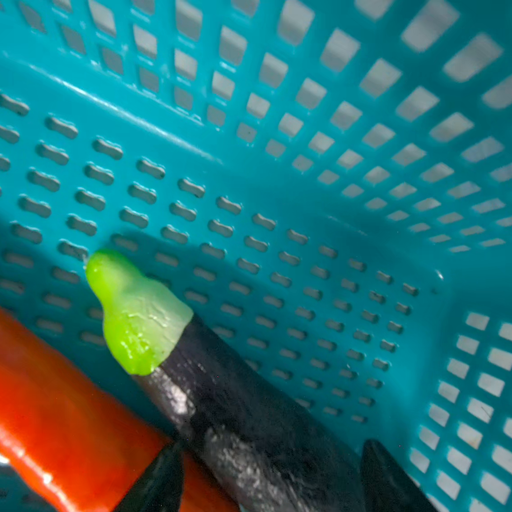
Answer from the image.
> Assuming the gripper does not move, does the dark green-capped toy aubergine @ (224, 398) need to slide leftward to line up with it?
no
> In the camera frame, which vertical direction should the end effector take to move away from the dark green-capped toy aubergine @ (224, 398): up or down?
down
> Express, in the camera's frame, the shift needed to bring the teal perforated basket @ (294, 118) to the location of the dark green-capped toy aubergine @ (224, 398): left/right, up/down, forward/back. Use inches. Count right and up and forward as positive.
(-0.9, -3.2, 0.1)
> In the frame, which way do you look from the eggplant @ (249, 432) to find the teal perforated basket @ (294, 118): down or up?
up
